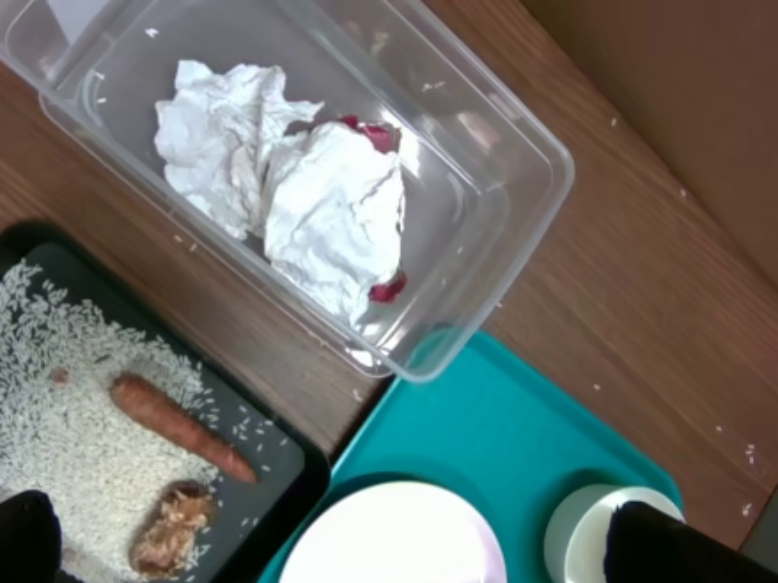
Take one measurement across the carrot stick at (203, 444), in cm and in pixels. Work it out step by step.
True size ≈ 12.1 cm
Edges: (114, 381), (254, 481)
Apparent size = √((254 - 114)² + (481 - 381)²) = 172 px
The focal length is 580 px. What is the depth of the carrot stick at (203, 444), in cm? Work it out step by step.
Distance = focal length × true size / apparent size = 580 × 12.1 / 172 = 40.8 cm
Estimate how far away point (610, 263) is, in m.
0.505
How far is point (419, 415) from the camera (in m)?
0.459
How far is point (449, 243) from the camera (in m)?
0.463
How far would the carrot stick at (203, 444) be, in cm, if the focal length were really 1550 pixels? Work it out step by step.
Distance = focal length × true size / apparent size = 1550 × 12.1 / 172 = 109.0 cm
